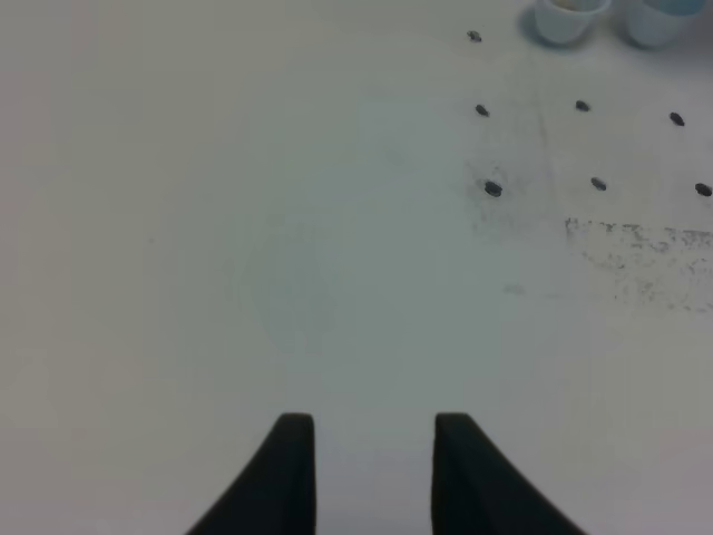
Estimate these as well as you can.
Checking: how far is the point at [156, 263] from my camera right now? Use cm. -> around 39.7 centimeters
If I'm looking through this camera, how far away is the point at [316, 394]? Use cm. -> around 36.6 centimeters
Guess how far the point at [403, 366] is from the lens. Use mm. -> around 381 millimeters
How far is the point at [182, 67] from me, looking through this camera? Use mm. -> around 480 millimeters
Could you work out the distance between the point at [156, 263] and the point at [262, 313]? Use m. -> around 0.070 meters
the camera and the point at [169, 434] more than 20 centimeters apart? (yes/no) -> yes
